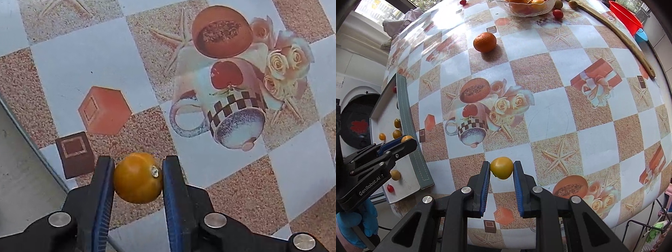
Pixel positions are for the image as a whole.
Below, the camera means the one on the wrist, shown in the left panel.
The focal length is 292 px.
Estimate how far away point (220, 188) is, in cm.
18.5
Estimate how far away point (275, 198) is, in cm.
19.2
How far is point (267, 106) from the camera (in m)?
0.204
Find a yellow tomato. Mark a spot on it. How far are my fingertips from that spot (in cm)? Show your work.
Where the fingertips would meet: pixel (138, 165), depth: about 13.1 cm
Yellow tomato: pixel (136, 176), depth: about 10.9 cm
Forward = object depth - fingertip depth = 10.9 - 13.1 = -2.2 cm
Right of the fingertips: about 0.0 cm
Down from the fingertips: about -0.1 cm
Distance = sqrt(forward^2 + right^2 + down^2) = sqrt((-2.2)^2 + 0.0^2 + (-0.1)^2) = 2.2 cm
